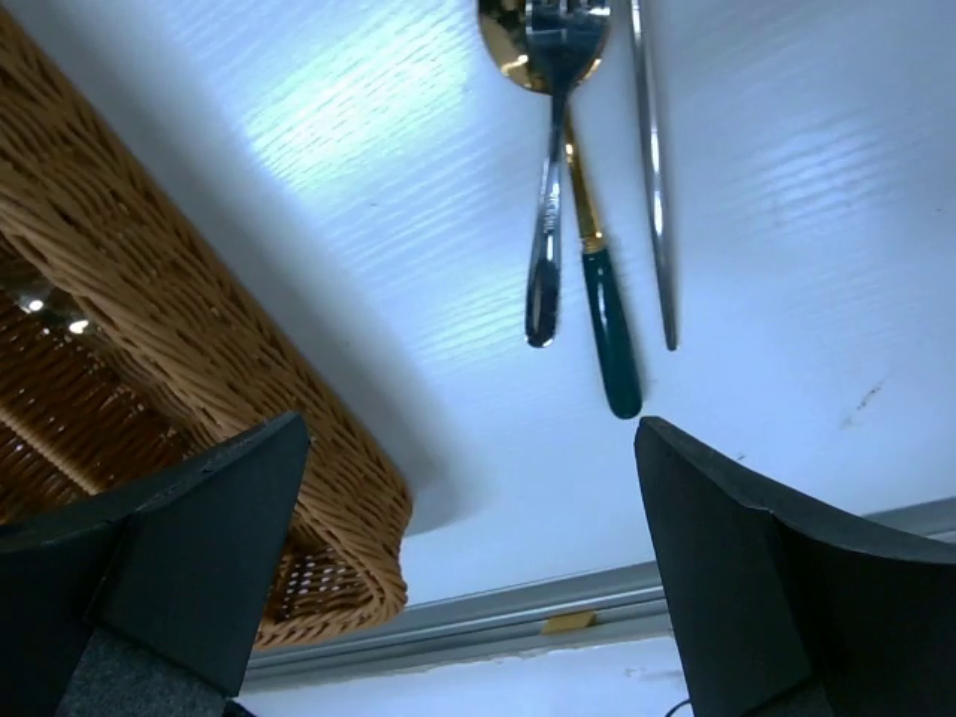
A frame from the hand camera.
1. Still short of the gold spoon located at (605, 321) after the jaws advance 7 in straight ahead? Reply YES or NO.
NO.
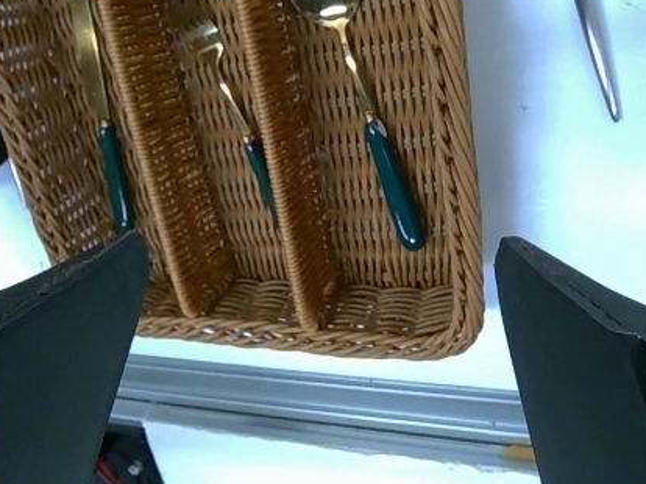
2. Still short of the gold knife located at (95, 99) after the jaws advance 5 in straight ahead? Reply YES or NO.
YES.
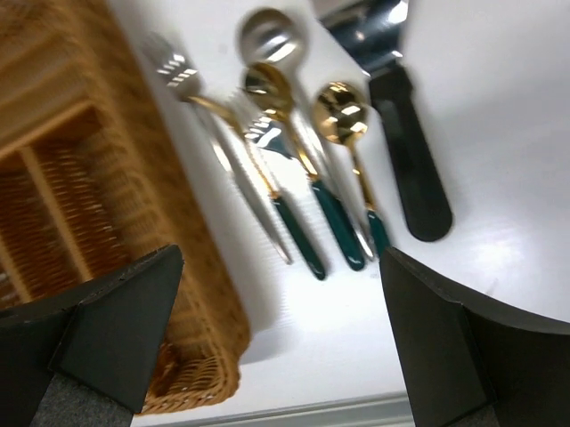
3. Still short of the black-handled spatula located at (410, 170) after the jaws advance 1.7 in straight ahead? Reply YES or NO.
YES.
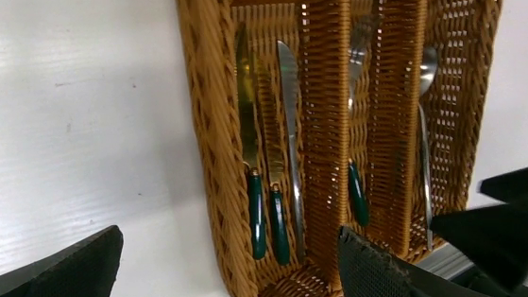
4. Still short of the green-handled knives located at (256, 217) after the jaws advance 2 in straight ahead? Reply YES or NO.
YES.
